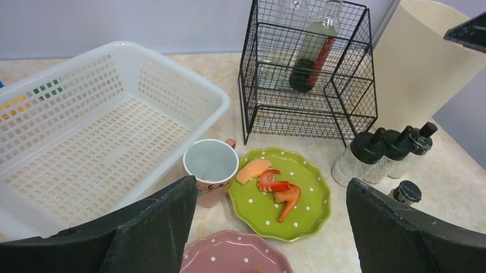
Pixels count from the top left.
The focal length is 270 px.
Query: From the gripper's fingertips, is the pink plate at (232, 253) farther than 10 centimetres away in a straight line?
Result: yep
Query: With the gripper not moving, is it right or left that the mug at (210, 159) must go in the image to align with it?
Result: right
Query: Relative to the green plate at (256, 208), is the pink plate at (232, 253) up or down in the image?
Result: down
